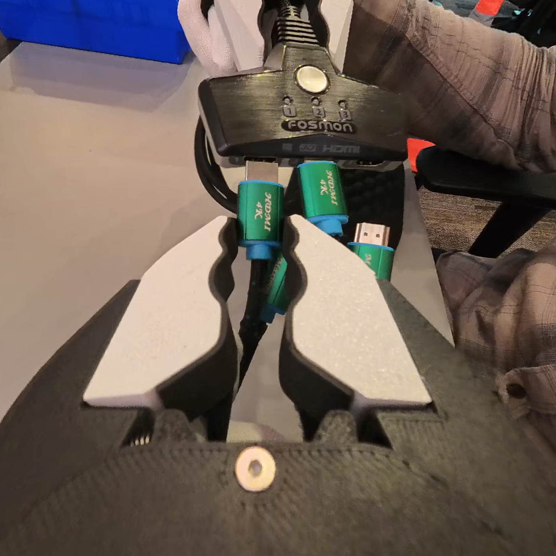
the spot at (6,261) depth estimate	271 millimeters
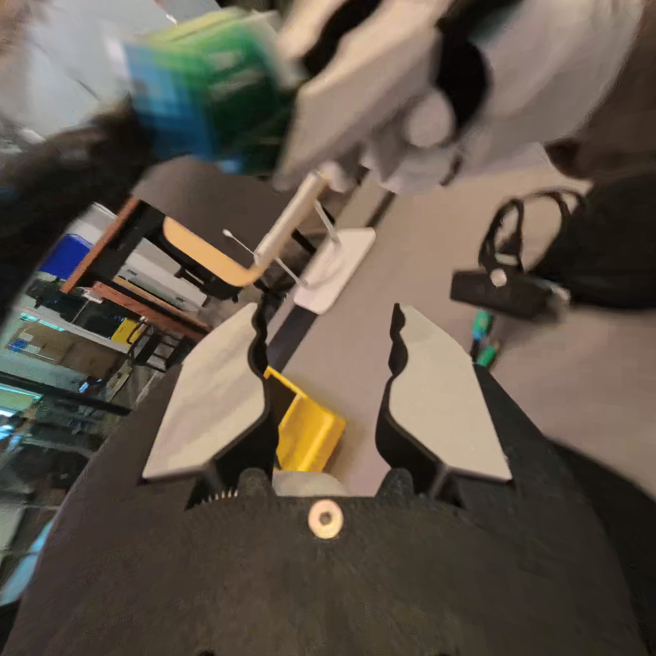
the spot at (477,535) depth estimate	47 millimeters
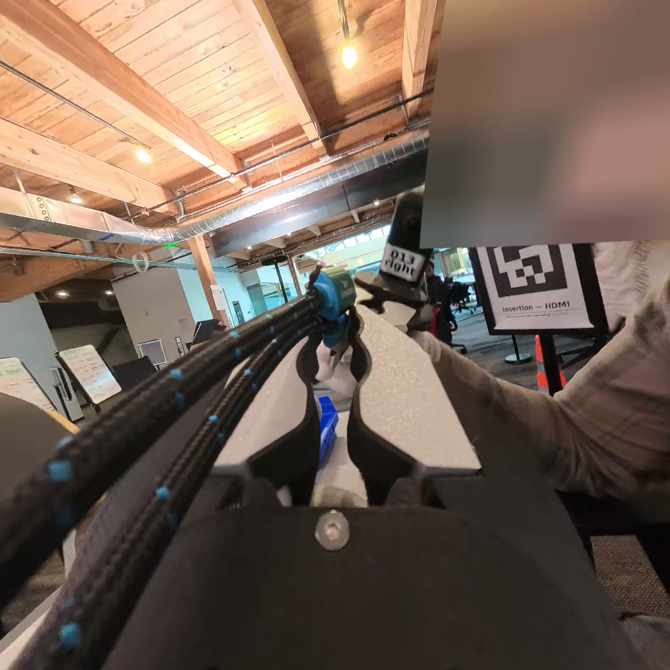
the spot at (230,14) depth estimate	2203 millimeters
